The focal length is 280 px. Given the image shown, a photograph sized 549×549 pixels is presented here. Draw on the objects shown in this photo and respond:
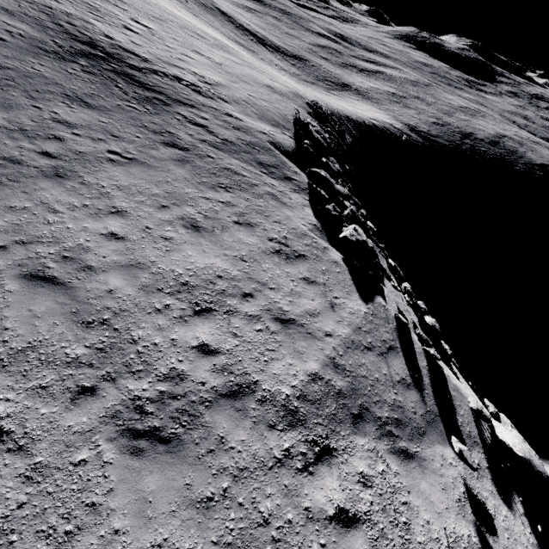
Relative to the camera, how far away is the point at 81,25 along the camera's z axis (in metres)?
16.0

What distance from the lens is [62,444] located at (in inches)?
176

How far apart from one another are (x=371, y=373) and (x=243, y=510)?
4591 millimetres

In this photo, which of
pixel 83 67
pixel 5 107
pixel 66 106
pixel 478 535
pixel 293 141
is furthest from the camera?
pixel 293 141

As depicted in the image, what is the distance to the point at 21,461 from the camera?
4198 millimetres

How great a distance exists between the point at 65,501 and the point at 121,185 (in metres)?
8.13

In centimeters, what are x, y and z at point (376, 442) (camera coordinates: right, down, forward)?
(241, 397, 650)

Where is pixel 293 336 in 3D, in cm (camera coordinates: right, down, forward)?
(48, 160, 717)

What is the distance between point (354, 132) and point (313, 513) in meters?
42.1

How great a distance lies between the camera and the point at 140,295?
6.62 metres

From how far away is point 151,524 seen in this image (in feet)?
13.7

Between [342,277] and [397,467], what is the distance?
217 inches

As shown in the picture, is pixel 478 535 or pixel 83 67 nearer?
pixel 478 535

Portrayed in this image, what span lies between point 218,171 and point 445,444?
1190 centimetres

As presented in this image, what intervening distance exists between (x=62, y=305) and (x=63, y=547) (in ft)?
13.4

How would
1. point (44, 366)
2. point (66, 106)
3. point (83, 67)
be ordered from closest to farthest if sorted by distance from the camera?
1. point (44, 366)
2. point (66, 106)
3. point (83, 67)

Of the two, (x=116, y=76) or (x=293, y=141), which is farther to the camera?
(x=293, y=141)

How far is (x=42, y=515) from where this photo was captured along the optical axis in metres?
3.91

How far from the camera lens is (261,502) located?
4755mm

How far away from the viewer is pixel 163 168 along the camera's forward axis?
33.7 ft

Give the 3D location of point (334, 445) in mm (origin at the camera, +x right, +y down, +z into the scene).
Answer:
(1295, 3691, 5953)

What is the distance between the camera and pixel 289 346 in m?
7.07

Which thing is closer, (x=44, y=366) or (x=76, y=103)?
(x=44, y=366)
